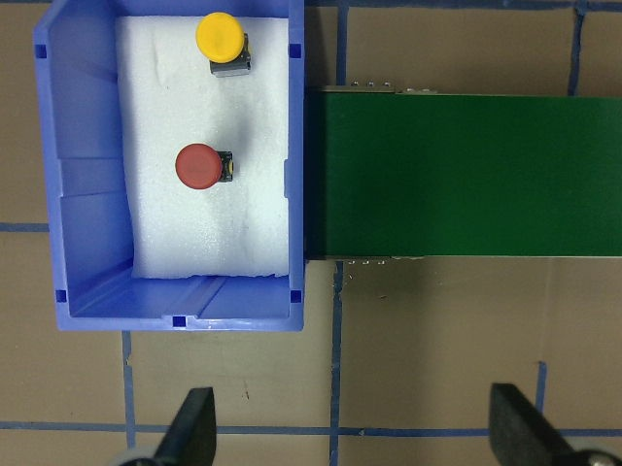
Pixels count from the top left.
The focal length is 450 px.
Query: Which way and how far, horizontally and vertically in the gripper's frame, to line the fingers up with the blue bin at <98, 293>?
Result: 21.0 cm left and 2.4 cm down
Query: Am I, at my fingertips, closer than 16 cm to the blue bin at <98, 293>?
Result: nope
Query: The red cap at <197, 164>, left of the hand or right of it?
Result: left
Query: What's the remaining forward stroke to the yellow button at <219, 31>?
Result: 22.3 cm
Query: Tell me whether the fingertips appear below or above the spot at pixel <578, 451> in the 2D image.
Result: above
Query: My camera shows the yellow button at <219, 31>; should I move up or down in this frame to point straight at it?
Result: up
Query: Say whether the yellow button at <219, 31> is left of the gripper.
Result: yep
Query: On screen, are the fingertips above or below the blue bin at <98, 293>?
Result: below
